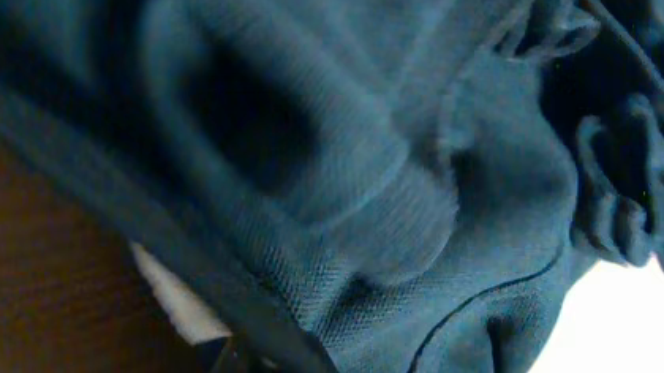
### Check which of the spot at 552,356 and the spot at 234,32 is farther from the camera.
spot at 552,356

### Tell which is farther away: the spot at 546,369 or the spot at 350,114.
spot at 546,369

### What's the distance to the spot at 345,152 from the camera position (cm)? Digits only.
10.5

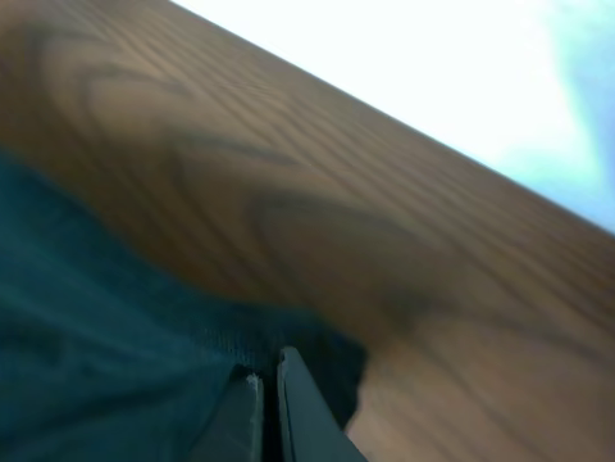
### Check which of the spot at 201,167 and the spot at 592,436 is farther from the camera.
spot at 201,167

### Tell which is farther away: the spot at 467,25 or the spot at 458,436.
spot at 467,25

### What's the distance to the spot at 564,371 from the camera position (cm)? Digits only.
23.0

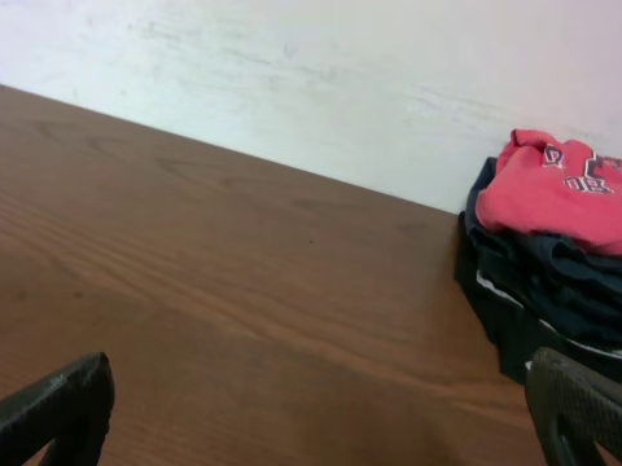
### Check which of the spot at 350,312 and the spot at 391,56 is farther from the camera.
spot at 391,56

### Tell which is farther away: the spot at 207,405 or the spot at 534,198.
spot at 534,198

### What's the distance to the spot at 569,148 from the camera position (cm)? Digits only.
47.1

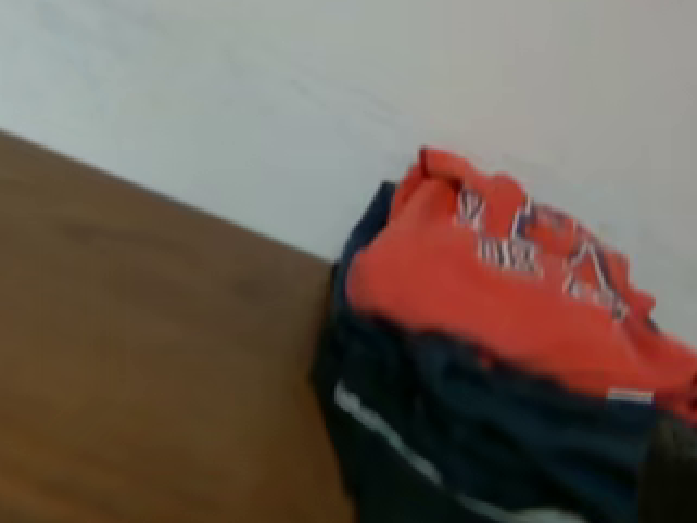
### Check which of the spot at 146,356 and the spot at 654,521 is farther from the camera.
spot at 146,356

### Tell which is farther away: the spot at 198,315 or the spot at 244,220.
spot at 244,220

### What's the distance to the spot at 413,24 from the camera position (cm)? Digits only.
54.4

